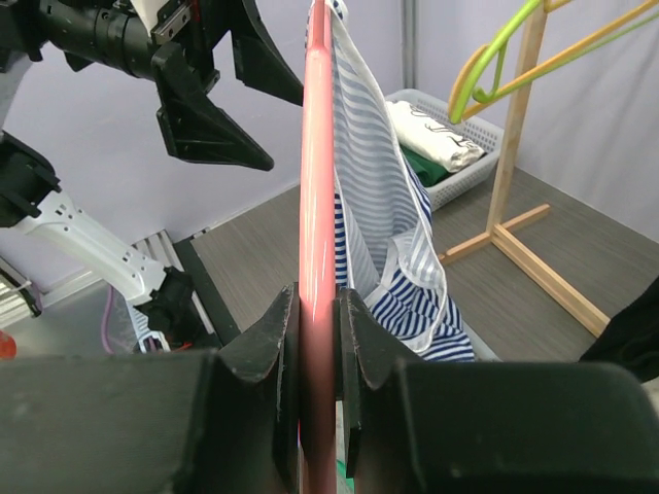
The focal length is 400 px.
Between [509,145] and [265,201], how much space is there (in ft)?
1.981

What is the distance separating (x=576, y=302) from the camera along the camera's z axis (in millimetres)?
626

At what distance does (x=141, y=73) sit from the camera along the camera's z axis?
32.0cm

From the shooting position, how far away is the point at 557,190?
84.4cm

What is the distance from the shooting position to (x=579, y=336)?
0.623m

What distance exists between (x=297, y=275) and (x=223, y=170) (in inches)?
13.08

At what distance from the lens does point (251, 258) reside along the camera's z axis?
0.846 m

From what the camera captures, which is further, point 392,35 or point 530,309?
point 392,35

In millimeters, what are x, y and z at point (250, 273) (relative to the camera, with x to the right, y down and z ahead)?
(-163, 54, 819)

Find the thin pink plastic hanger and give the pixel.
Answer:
(316, 154)

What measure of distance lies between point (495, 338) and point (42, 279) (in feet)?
2.956

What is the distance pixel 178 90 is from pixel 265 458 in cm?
27.9

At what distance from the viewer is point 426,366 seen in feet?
0.109

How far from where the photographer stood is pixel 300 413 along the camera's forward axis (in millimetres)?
110

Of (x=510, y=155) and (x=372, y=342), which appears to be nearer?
(x=372, y=342)

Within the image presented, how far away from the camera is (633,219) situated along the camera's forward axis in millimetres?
738

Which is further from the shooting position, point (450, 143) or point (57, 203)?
point (450, 143)

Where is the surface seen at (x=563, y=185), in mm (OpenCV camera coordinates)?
(485, -127, 833)
